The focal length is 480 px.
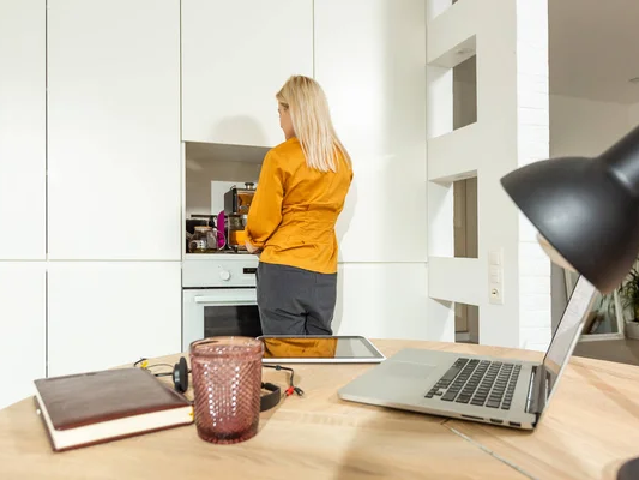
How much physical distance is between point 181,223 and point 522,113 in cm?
154

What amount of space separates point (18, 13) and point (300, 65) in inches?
49.7

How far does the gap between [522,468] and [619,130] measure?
6335mm

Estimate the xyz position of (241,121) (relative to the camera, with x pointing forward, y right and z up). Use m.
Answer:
(2.32, -0.38, 0.58)

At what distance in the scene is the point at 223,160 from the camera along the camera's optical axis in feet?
9.03

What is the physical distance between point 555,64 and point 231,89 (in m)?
3.65

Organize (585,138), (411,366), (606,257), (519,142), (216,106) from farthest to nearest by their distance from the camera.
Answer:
(585,138) → (216,106) → (519,142) → (411,366) → (606,257)

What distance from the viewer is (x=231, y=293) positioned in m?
2.24

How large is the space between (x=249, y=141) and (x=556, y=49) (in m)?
3.34

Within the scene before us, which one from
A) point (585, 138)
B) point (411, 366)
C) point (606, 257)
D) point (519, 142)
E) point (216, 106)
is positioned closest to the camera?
point (606, 257)

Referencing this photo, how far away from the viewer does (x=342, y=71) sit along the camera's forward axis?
2501mm

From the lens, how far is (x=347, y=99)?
250 cm

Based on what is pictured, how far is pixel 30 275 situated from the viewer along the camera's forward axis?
1968 millimetres

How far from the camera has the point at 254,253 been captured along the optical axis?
211 cm

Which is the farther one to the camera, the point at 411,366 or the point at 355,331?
the point at 355,331

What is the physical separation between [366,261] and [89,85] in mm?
1550

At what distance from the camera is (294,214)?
1.89 meters

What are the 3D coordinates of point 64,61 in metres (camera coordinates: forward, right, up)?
(2.05, -1.12, 0.78)

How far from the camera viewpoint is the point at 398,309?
256cm

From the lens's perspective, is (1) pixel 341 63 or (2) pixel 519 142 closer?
(2) pixel 519 142

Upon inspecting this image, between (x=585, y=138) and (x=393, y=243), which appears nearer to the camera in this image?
(x=393, y=243)

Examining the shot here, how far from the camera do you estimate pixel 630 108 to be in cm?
578

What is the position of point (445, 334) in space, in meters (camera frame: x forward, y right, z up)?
(2.67, 0.70, -0.52)
